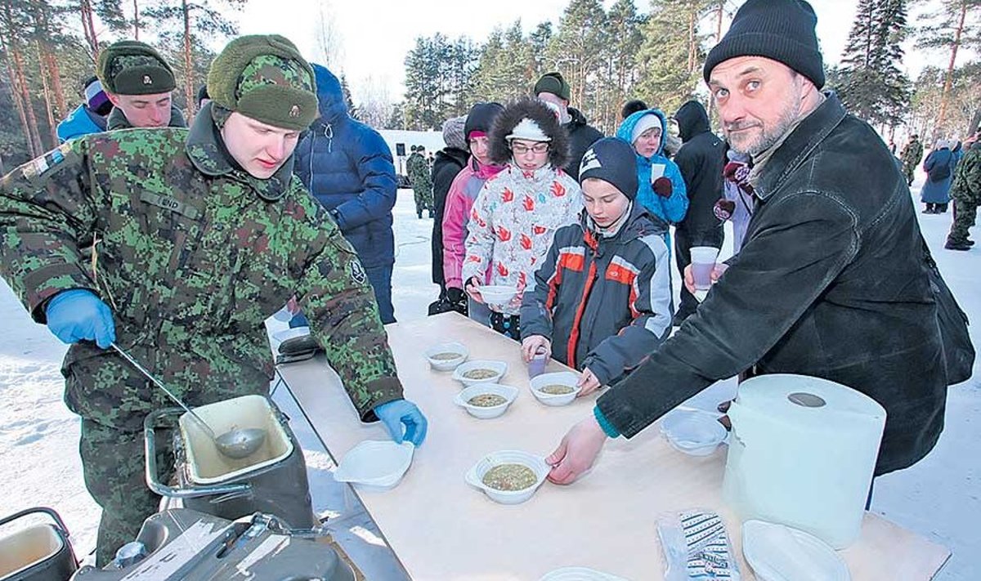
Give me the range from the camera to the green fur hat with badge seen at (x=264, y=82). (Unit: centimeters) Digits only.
126.1
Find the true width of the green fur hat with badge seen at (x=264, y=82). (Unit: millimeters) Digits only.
228
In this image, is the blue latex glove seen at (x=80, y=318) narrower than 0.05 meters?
no
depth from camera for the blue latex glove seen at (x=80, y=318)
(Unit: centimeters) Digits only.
119.6
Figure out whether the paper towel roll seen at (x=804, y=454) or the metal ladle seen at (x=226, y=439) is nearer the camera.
paper towel roll
